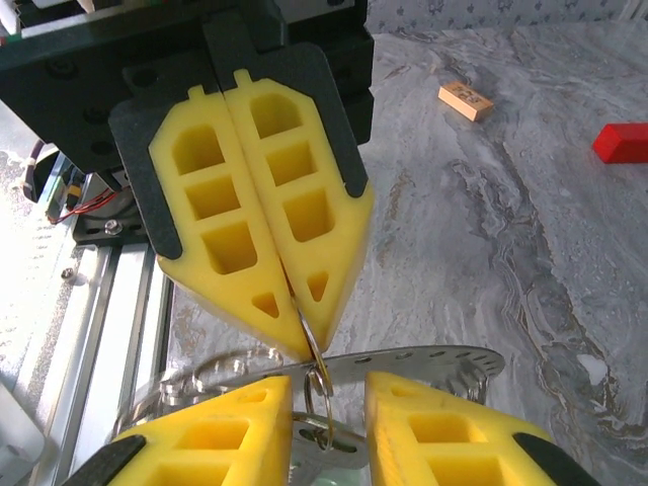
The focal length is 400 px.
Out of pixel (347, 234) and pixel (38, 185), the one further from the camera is pixel (38, 185).
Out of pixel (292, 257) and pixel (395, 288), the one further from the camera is pixel (395, 288).
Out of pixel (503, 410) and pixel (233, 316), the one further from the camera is pixel (503, 410).
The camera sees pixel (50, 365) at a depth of 26.9 centimeters.
